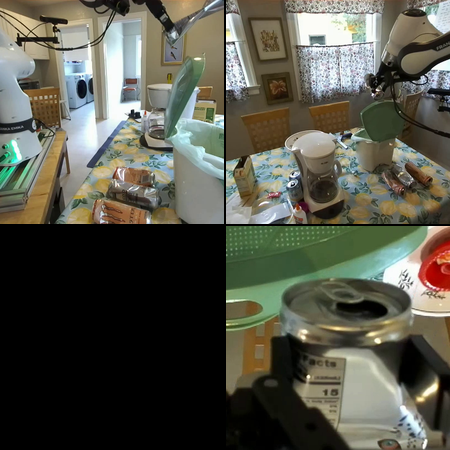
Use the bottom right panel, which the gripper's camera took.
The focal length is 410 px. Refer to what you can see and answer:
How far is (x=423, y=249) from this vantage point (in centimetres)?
85.0

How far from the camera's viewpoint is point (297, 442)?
91 mm

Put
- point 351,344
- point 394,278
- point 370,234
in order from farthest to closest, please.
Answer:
point 394,278
point 370,234
point 351,344

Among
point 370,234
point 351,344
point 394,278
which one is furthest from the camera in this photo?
point 394,278

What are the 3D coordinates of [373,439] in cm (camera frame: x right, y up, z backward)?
(1.4, -4.1, -17.3)

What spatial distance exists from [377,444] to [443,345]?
5.474 ft

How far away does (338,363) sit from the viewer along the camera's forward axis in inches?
6.25

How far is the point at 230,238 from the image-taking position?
0.244 metres

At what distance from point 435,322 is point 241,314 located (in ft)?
5.454

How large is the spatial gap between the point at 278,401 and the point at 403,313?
0.071 metres

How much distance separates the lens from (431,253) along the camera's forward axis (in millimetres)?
830

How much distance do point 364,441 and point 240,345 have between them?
1736mm

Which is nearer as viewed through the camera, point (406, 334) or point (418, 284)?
point (406, 334)

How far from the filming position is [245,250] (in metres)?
0.244

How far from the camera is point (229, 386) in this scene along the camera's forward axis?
1757mm

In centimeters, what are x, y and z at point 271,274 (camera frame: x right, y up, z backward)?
(-4.0, 3.9, -24.2)

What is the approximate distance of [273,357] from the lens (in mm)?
145

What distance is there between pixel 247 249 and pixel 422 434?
0.147 m

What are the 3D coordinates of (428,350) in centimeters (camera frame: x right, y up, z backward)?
(3.2, -0.4, -15.5)

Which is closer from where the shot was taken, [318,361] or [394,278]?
[318,361]

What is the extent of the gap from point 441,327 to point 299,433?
1809 mm

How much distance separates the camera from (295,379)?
6.33 inches
